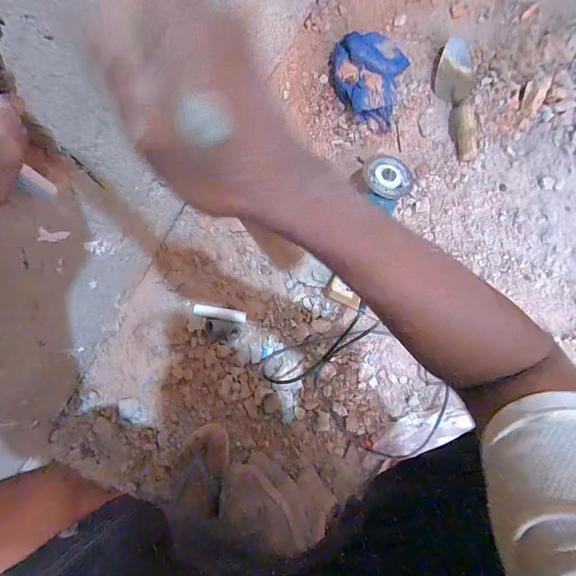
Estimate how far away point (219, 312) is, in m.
0.649
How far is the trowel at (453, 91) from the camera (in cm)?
76.4
